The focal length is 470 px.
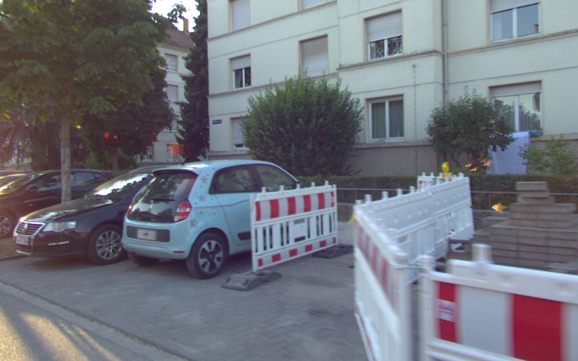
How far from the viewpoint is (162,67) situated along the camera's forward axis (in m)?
11.5

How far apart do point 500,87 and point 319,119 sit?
6.11 m

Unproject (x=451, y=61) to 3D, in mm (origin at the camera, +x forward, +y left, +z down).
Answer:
(16438, -5719, -4052)

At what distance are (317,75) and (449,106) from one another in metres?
6.29

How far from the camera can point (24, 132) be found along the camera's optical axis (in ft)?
107

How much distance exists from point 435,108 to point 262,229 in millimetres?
11761

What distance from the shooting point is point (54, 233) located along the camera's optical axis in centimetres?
713

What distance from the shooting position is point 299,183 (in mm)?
7837

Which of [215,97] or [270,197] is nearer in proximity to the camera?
[270,197]

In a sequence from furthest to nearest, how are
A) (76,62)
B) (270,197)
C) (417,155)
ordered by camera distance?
(417,155), (76,62), (270,197)

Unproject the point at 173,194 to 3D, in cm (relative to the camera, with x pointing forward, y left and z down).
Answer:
(637, 155, 18)

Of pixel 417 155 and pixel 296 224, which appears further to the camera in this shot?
pixel 417 155

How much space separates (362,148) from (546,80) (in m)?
6.56

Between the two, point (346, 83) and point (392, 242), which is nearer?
point (392, 242)

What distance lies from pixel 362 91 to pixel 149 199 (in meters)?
12.9

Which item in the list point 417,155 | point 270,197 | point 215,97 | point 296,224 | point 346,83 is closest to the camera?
point 270,197

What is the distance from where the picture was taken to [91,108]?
906 cm

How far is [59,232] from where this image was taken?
23.3 ft

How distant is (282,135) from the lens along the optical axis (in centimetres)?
1555

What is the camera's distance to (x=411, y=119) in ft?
55.1

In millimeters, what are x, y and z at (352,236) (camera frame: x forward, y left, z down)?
(9072, -1221, 1047)

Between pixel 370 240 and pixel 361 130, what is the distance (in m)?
8.23

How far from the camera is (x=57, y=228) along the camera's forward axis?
23.4ft
